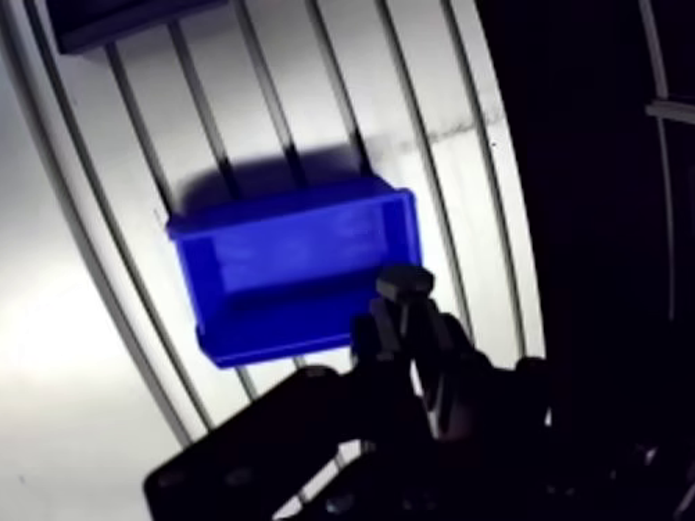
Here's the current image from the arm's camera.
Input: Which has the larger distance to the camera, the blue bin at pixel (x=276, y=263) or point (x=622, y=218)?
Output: It's point (x=622, y=218).
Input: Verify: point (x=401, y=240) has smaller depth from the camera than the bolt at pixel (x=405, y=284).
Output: Nope
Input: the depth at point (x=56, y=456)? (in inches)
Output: 17.2 in from the camera.
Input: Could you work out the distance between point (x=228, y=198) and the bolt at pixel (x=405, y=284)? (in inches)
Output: It's about 10.0 in.
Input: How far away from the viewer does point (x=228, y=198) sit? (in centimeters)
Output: 39.5 cm or so.
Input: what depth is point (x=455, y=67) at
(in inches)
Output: 15.3 in from the camera.
